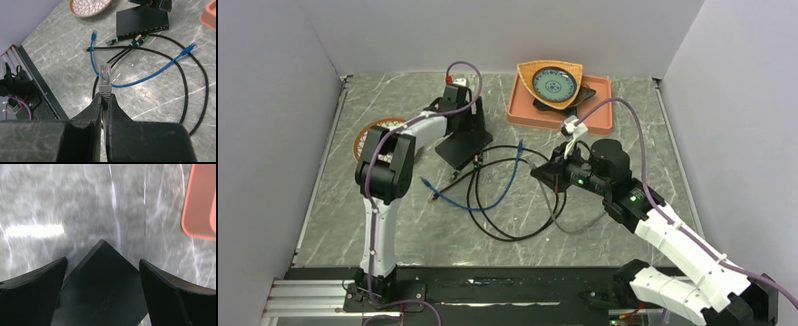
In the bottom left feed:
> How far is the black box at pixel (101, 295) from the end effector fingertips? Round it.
Roughly 4 centimeters.
